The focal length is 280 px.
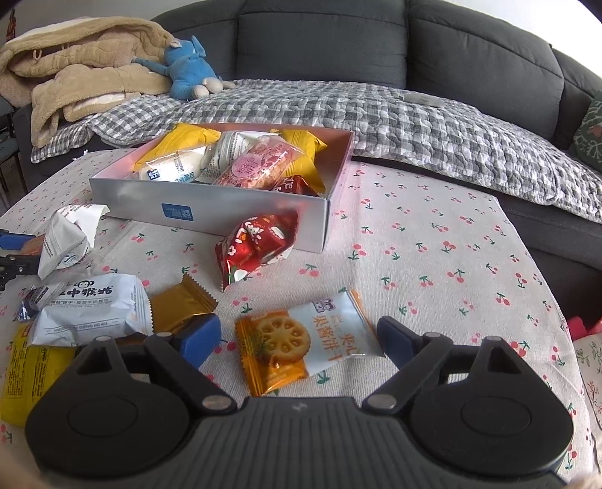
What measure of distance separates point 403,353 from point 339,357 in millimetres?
37

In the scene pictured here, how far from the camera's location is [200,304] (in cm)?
15.9

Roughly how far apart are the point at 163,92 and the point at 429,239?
0.890m

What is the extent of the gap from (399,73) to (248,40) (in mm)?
511

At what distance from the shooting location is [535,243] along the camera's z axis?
1.169 feet

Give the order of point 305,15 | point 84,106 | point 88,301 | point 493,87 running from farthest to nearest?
point 305,15
point 493,87
point 84,106
point 88,301

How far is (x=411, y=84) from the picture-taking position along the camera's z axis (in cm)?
71.8

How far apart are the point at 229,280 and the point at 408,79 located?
889mm

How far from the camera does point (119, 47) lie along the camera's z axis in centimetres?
58.6

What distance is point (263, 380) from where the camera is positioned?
4.98 inches

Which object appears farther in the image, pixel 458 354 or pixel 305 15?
pixel 305 15

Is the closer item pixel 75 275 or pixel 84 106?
pixel 75 275

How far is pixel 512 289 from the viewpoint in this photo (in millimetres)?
181

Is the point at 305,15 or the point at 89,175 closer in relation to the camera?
the point at 89,175

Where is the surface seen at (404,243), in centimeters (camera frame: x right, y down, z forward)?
(8.9, -1.0, 22.4)

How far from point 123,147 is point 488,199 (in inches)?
25.53

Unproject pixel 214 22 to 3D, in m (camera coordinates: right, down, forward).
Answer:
(-0.317, -0.877, 0.743)

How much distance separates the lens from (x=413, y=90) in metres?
0.725

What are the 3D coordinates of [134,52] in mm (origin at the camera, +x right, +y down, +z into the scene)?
(-618, -764, 704)

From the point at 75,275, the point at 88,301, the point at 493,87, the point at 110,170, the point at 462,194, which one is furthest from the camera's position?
the point at 493,87

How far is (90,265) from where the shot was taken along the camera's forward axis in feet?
0.643

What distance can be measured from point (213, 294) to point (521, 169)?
434 mm

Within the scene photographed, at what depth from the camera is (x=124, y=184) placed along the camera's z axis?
21.9cm
